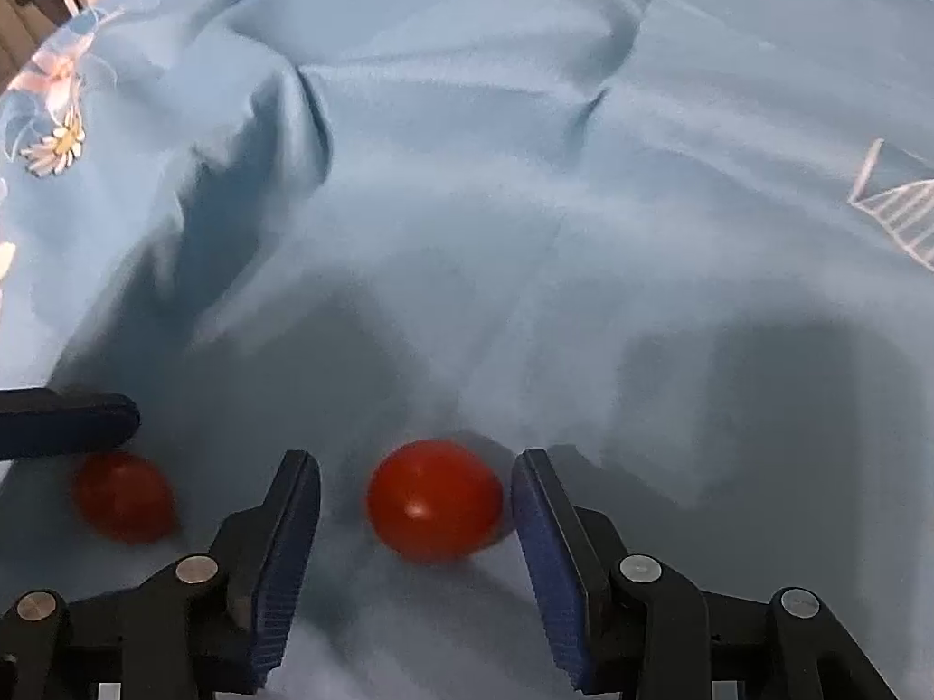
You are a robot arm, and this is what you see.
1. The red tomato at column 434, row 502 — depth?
Roughly 10.9 centimeters
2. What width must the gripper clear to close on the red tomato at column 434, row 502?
Roughly 2.9 centimeters
